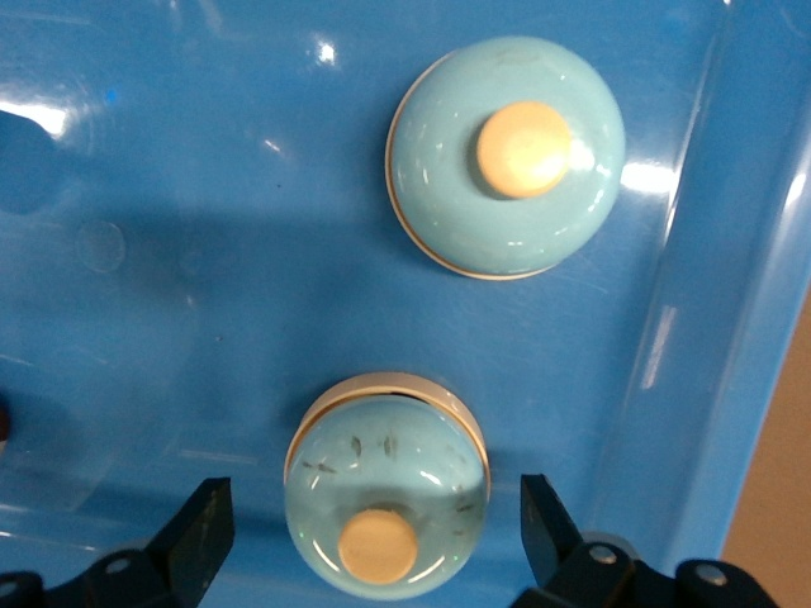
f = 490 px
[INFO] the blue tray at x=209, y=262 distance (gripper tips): 9.0 cm
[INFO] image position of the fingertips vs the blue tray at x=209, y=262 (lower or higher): lower
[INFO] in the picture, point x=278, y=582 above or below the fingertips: below
